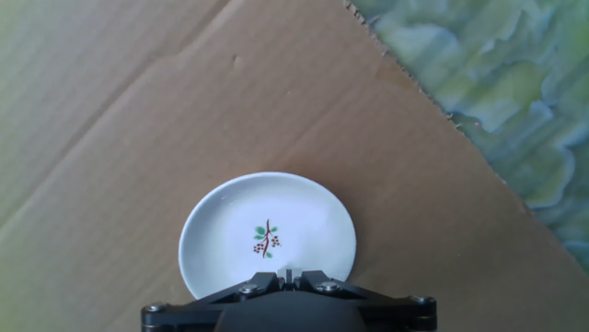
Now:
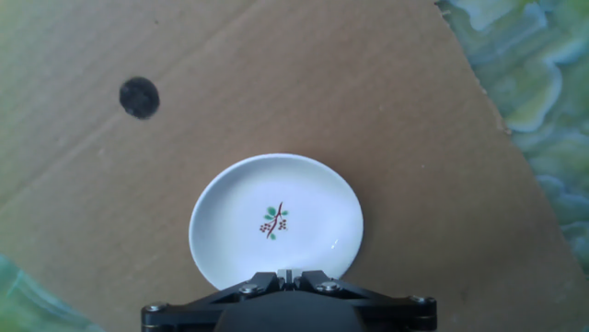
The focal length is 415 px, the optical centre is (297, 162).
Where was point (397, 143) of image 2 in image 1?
[431, 238]
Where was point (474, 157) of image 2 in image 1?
[503, 238]
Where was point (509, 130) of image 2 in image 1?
[532, 210]
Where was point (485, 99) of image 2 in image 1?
[506, 188]
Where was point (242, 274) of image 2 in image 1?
out of view
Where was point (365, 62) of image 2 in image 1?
[393, 177]
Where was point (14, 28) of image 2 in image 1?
[87, 202]
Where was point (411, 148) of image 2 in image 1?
[445, 240]
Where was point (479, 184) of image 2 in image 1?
[512, 260]
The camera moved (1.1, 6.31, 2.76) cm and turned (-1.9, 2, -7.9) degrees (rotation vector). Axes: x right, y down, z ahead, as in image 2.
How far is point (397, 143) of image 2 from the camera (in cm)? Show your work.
Match in image 1: (431, 238)
Lens distortion: small
Corrected for the turn = (431, 238) rotated by (1.9, -2, 7.9) degrees = (404, 240)
Shift in y = 240 − 143 = 97 px
Pixels from centre = 240 − 162 = 78 px
Depth = (focal length × move down − pixels from centre × move ahead) ÷ shift = (415 × 6.31 − 78 × 2.76) ÷ 97 = (2618.65 − 215.28) ÷ 97 = 2403.37 ÷ 97 = 24.8 cm
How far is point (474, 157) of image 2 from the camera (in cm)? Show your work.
Match in image 1: (503, 238)
Lens distortion: small
Corrected for the turn = (503, 238) rotated by (1.9, -2, 7.9) degrees = (473, 249)
Shift in y = 249 − 157 = 92 px
Pixels from centre = 249 − 162 = 87 px
Depth = (focal length × move down − pixels from centre × move ahead) ÷ shift = (415 × 6.31 − 87 × 2.76) ÷ 92 = (2618.65 − 240.12) ÷ 92 = 2378.53 ÷ 92 = 25.9 cm
